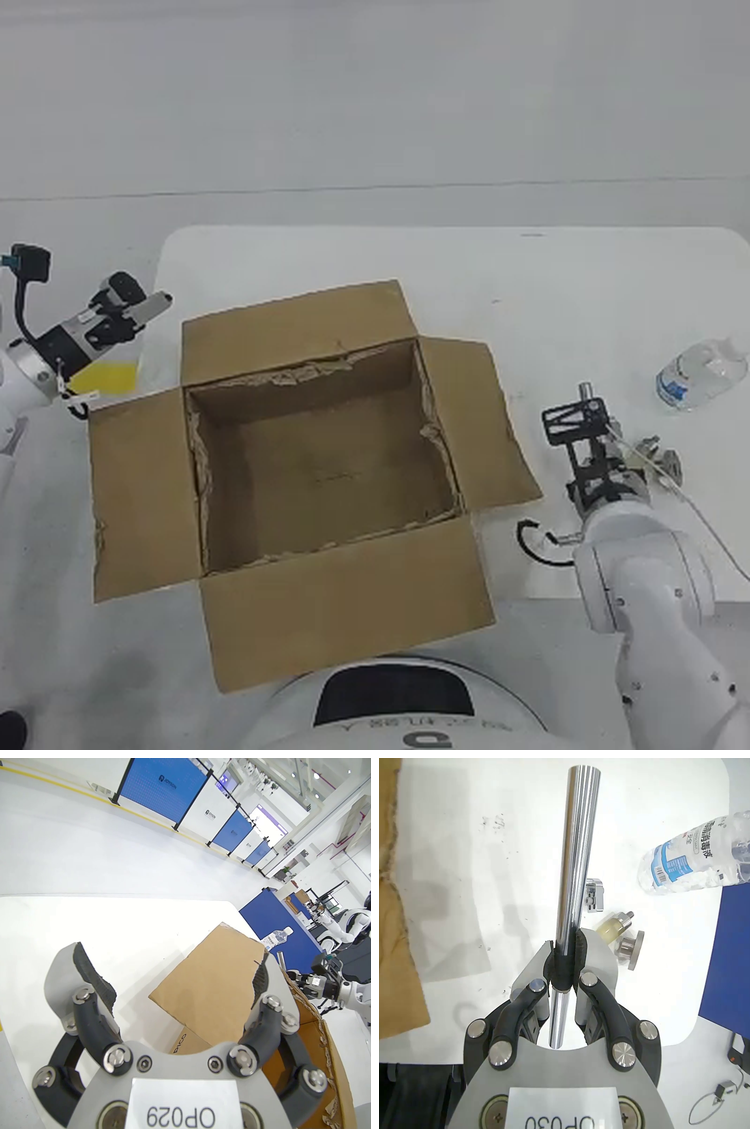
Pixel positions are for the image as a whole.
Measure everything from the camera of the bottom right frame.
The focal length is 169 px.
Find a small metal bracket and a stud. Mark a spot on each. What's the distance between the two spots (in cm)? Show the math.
Small metal bracket: pixel (593, 895), depth ≈ 21.9 cm
Stud: pixel (627, 948), depth ≈ 22.9 cm
Gap in the image plane ≈ 8.5 cm
Depth gap = 22.9 - 21.9 = 1.0 cm
Distance = sqrt(gap in the image plane^2 + depth gap^2) = sqrt(8.5^2 + 1.0^2) = 8.6 cm
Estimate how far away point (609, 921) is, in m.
0.224
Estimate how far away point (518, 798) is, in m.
0.190
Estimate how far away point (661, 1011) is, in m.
0.299
